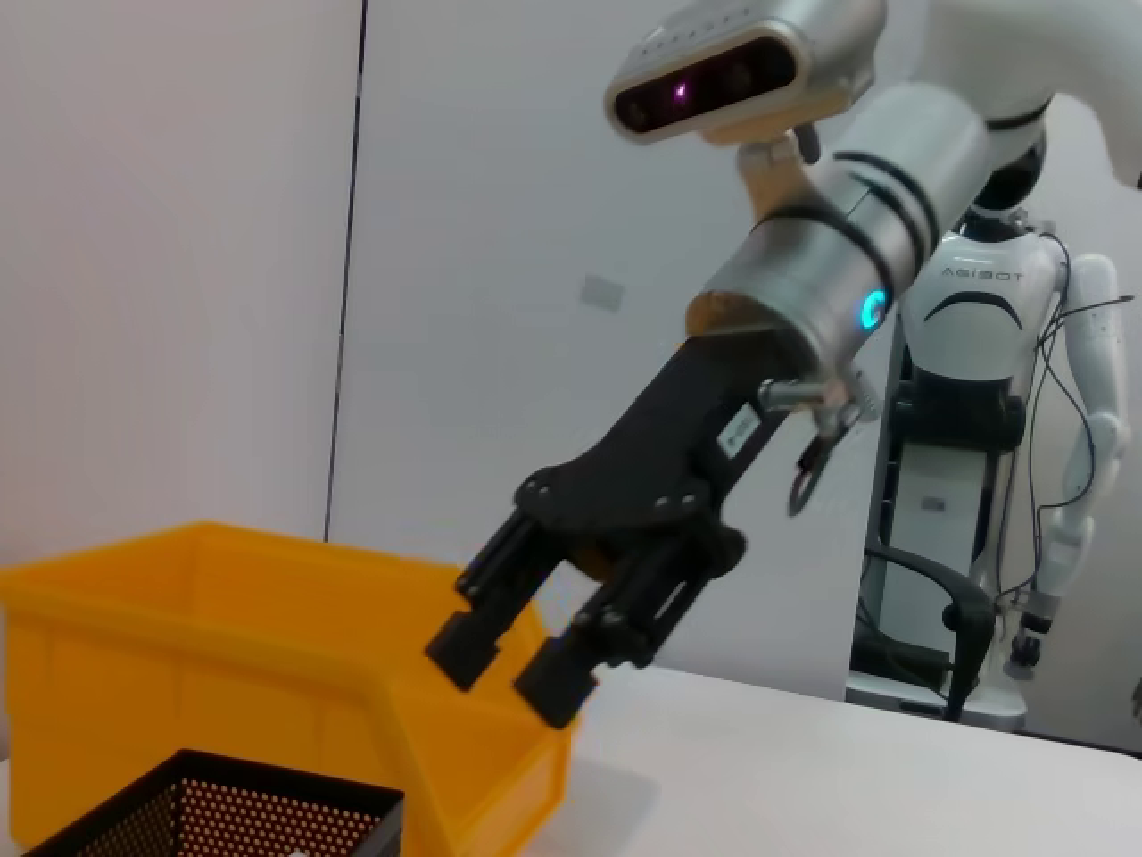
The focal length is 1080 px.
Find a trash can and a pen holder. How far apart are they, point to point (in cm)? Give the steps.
Trash can: at (234, 609), depth ~ 54.7 cm
Pen holder: at (216, 813), depth ~ 32.2 cm
Offset across the image ~ 6.6 cm
Depth offset = 54.7 - 32.2 = 22.5 cm
Straight-line distance = sqrt(offset across the image**2 + depth offset**2) = sqrt(6.6**2 + 22.5**2) = 23.4 cm
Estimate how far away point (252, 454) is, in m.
0.746
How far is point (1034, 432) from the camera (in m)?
2.420
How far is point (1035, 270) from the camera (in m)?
2.170
